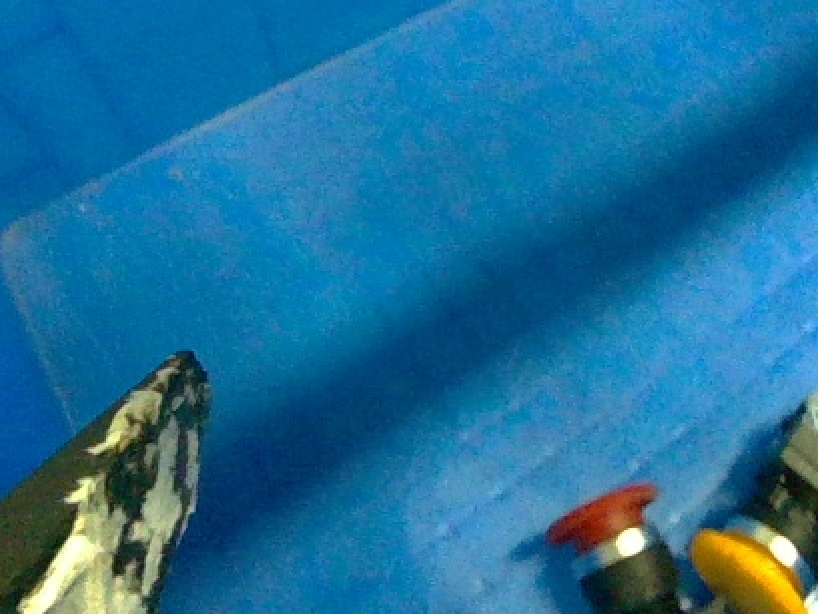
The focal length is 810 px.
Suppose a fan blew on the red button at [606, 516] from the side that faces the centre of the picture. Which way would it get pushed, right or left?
right
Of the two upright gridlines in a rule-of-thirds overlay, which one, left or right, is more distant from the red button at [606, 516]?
left
